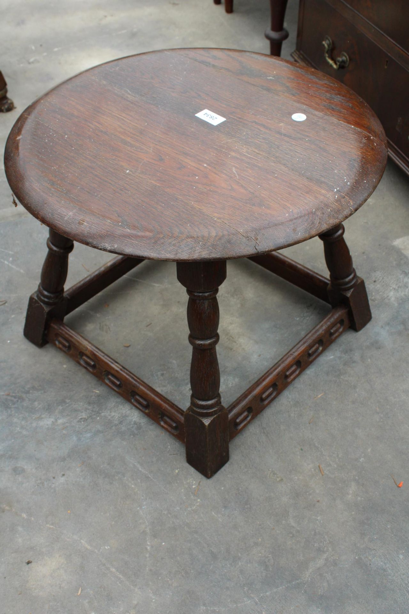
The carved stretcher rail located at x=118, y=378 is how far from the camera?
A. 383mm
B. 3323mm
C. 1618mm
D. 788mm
C
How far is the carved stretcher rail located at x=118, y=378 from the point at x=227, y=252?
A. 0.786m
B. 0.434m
B
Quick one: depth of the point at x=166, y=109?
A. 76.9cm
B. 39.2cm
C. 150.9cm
C
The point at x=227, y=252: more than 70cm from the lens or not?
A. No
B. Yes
B
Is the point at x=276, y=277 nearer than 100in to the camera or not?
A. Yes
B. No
A
